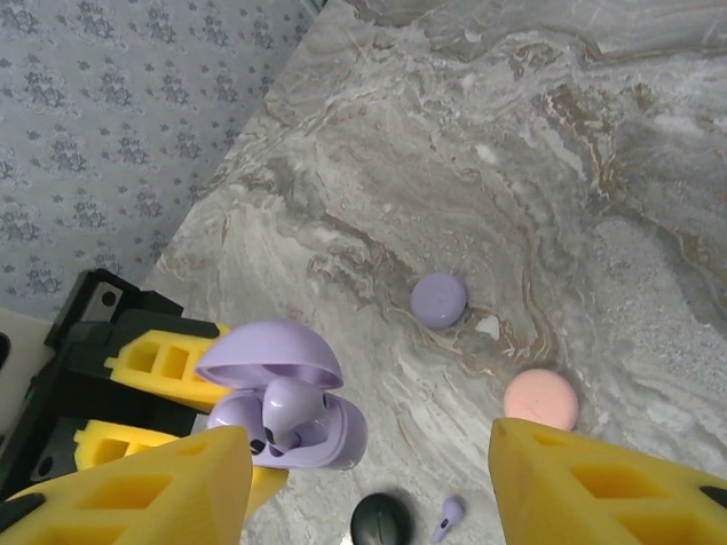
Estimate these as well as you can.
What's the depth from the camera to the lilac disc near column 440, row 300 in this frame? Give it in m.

The camera is 0.378 metres from the lilac disc near column 440, row 300.

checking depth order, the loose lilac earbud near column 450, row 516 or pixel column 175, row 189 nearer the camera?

That's the loose lilac earbud near column 450, row 516.

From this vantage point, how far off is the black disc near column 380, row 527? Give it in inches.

Looks like 12.9 inches.

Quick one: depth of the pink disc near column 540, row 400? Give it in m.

0.305 metres.

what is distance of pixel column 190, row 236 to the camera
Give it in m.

It's roughly 0.665 metres from the lens.

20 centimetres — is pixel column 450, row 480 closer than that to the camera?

no

